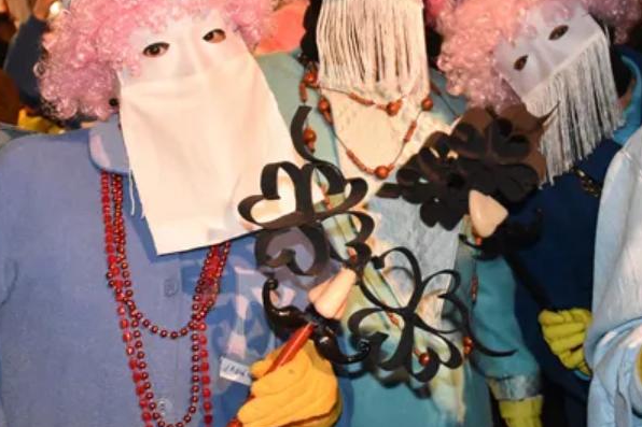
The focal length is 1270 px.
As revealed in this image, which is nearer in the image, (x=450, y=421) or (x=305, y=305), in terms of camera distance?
(x=305, y=305)

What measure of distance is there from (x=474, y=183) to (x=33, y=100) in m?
3.54

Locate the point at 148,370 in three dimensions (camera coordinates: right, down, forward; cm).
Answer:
(-34, 31, 256)

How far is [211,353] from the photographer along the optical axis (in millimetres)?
2597

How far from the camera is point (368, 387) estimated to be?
11.1ft

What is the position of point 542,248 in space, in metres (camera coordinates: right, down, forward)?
(0.57, 0.09, 3.28)

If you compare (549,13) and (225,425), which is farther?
(549,13)

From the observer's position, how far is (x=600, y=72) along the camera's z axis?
334 cm

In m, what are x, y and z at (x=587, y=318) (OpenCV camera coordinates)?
(0.67, 0.27, 3.19)

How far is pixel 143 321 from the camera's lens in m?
2.57

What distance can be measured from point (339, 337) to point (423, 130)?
72 centimetres

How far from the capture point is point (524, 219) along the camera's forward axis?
10.7 feet

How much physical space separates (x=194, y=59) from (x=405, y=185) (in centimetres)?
57

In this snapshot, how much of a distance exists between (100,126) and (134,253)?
292mm

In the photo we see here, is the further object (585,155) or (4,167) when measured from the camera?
(585,155)

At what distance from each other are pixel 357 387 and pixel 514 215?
62cm

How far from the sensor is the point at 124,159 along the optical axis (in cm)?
263

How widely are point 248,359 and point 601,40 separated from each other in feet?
4.61

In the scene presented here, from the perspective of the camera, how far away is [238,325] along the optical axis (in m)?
2.62

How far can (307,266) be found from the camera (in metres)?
2.61

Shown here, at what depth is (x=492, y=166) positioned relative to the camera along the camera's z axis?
9.02 feet
